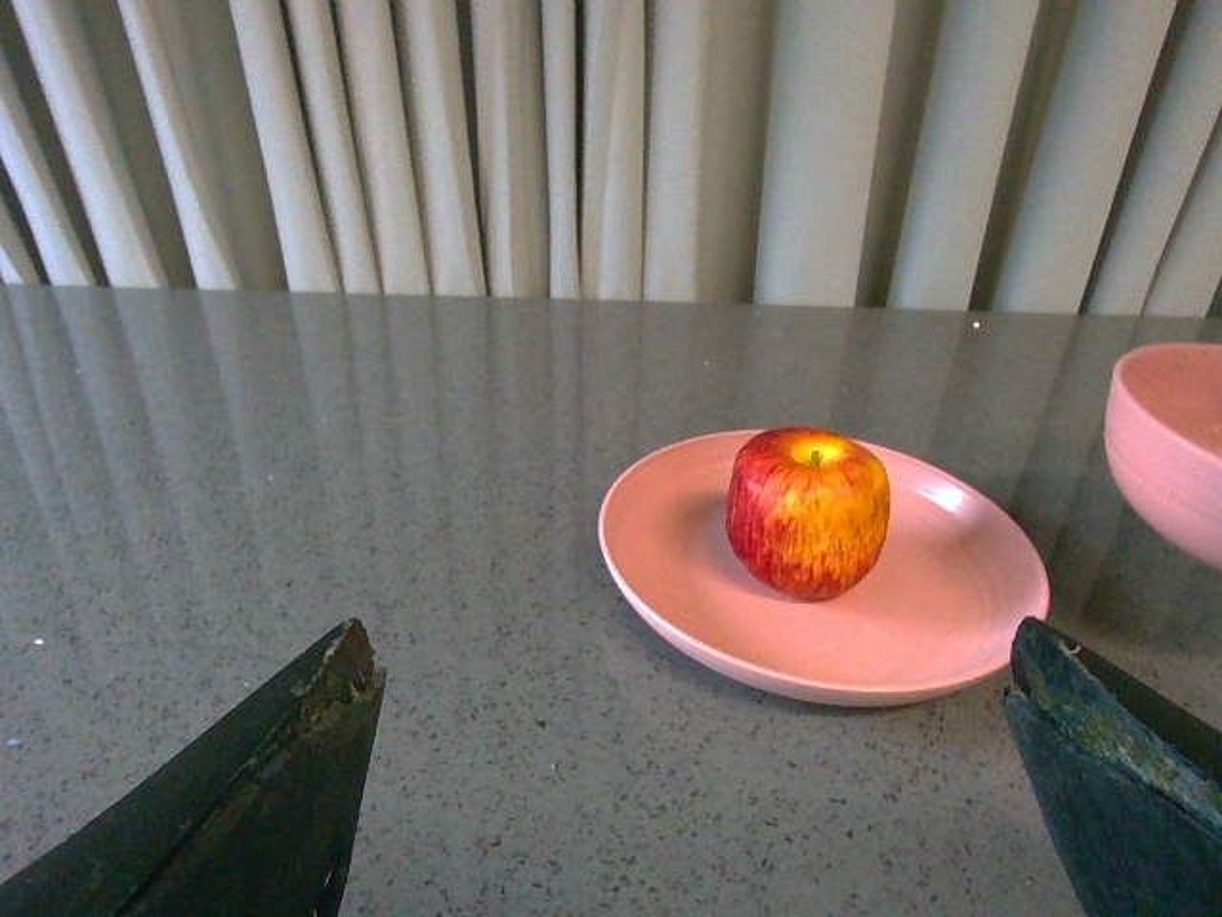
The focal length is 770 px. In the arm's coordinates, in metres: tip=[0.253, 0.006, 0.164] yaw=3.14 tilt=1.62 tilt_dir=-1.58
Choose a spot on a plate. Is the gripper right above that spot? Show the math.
Plate: at (917, 639)
Where the gripper would land: below the picture
Offset right in the picture ≈ 0.126 m
Offset up in the picture ≈ 0.168 m
Picture right, in the arm's axes = (cos(yaw), sin(yaw)) = (cos(3.14), sin(3.14)) = (-1.000, 0.002)
Picture up, in the arm's axes = (-sin(yaw), cos(yaw)) = (-0.002, -1.000)
Move = offset right × picture right + offset up × picture up = 0.126 × (-1.000, 0.002) + 0.168 × (-0.002, -1.000) = (-0.126, -0.168) m
Goal = tip + move = (0.253, 0.006) + (-0.126, -0.168) = (0.127, -0.162) m
Length of the move = √((-0.126)² + (-0.168)²) = 0.210 m
Lined up (within 0.02 m)? 0.210 ≥ 0.02, so no
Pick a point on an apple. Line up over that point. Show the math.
Apple: at (810, 512)
Where the gripper would land: below the picture
Offset right in the picture ≈ 0.075 m
Offset up in the picture ≈ 0.181 m
Picture right, in the arm's axes = (cos(yaw), sin(yaw)) = (cos(3.14), sin(3.14)) = (-1.000, 0.002)
Picture up, in the arm's axes = (-sin(yaw), cos(yaw)) = (-0.002, -1.000)
Move = offset right × picture right + offset up × picture up = 0.075 × (-1.000, 0.002) + 0.181 × (-0.002, -1.000) = (-0.075, -0.181) m
Goal = tip + move = (0.253, 0.006) + (-0.075, -0.181) = (0.178, -0.175) m
Length of the move = √((-0.075)² + (-0.181)²) = 0.196 m
Lined up to begin with (within 0.02 m)? 0.196 ≥ 0.02, so no
